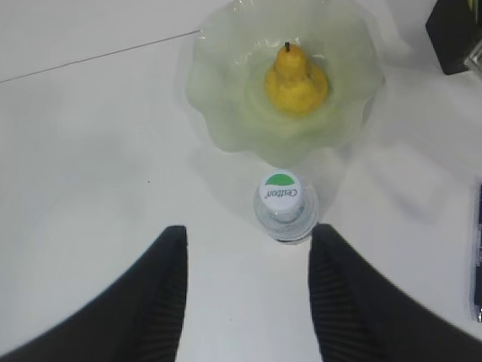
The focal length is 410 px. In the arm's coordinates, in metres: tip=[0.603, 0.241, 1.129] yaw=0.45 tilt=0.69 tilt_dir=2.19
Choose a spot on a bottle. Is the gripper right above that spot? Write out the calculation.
Bottle: at (285, 199)
Spot straight below the gripper: (285, 272)
Offset right in the picture ≈ 0.007 m
Offset up in the picture ≈ 0.049 m
Picture right, in the arm's axes = (cos(yaw), sin(yaw)) = (cos(0.45), sin(0.45)) = (0.900, 0.435)
Picture up, in the arm's axes = (-sin(yaw), cos(yaw)) = (-0.435, 0.900)
Move = offset right * picture right + offset up * picture up = 0.007 * (0.900, 0.435) + 0.049 * (-0.435, 0.900) = (-0.015, 0.047) m
Goal = tip + move = (0.603, 0.241) + (-0.015, 0.047) = (0.588, 0.288) m
Length of the move = sqrt((-0.015)^2 + 0.047^2) = 0.049 m
Lined up (within 0.02 m)? 0.049 >= 0.02, so no
